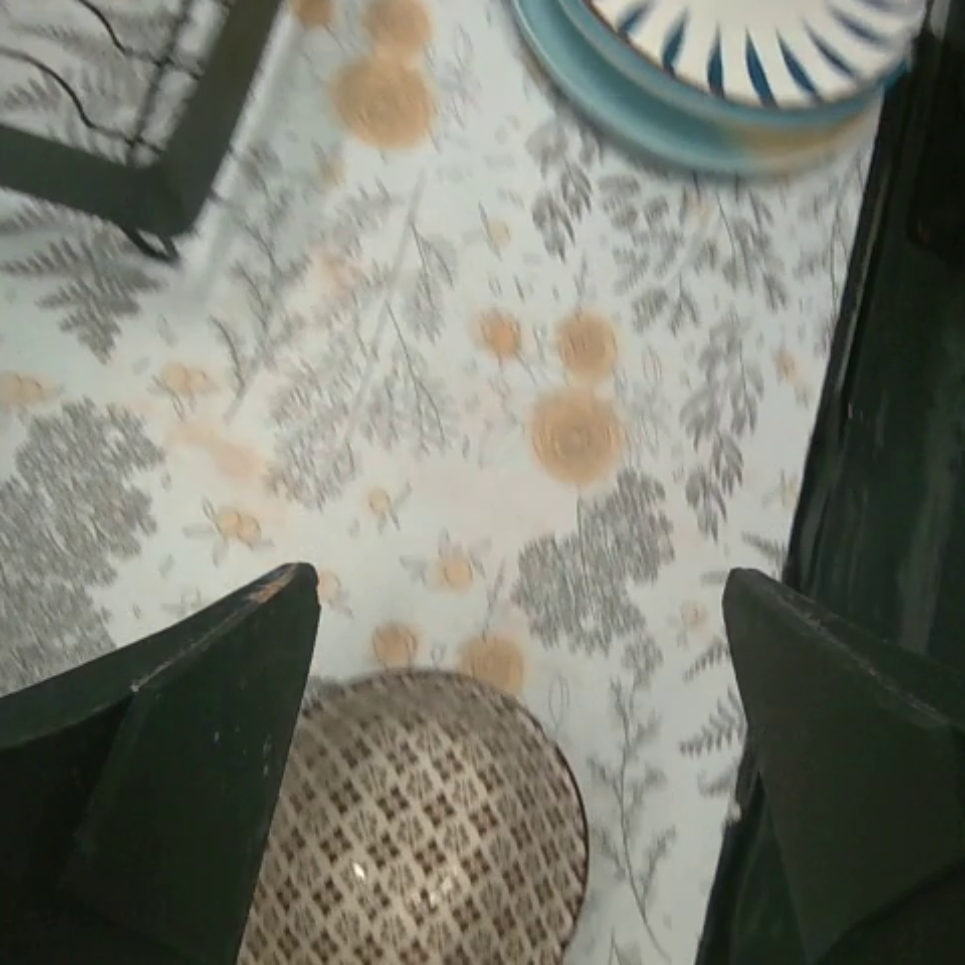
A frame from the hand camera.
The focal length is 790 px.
fingertips to the brown-patterned bowl at pixel 429,843: 7 in
fingertips to the top plate at pixel 787,55: 13 in
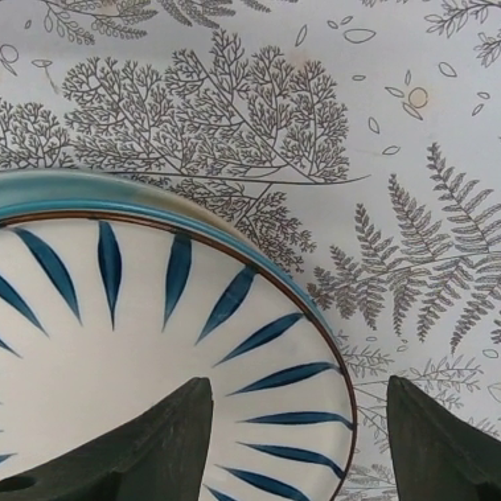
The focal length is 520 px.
fingertips to the plate at pixel 42,328: 5 in
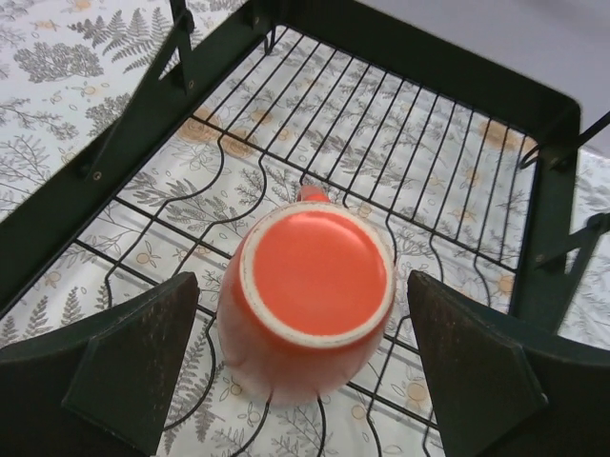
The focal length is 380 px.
fingertips to the dish rack at pixel 448,148: 10 in
